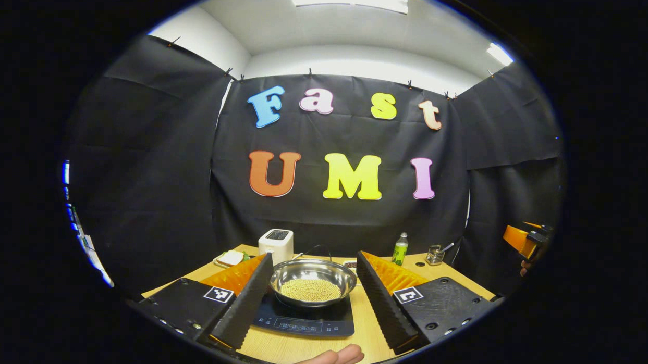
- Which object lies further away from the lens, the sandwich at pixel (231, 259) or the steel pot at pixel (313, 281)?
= sandwich
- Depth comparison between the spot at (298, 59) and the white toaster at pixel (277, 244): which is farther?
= spot at (298, 59)
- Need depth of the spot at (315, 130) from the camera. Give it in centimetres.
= 96.1
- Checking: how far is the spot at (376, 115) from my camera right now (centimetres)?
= 97.1
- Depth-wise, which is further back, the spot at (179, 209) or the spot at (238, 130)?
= spot at (238, 130)
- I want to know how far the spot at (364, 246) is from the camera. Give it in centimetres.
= 87.4
